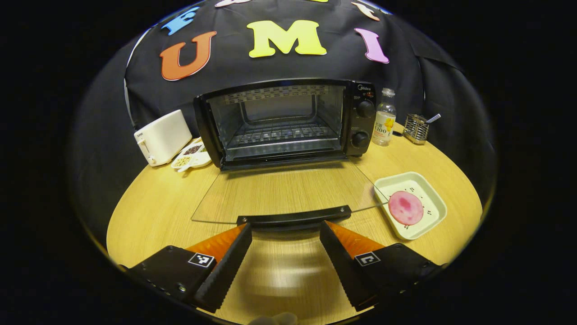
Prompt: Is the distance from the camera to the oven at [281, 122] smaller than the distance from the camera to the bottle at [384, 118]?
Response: nope

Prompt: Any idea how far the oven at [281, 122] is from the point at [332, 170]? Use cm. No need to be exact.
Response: The oven at [281, 122] and the point at [332, 170] sit about 24cm from each other.

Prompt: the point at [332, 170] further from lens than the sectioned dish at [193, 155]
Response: nope

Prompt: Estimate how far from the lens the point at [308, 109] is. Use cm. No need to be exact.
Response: In camera coordinates, the point at [308, 109] has a depth of 42cm.

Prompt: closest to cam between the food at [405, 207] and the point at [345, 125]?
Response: Between the food at [405, 207] and the point at [345, 125], the one more in the foreground is the food at [405, 207].

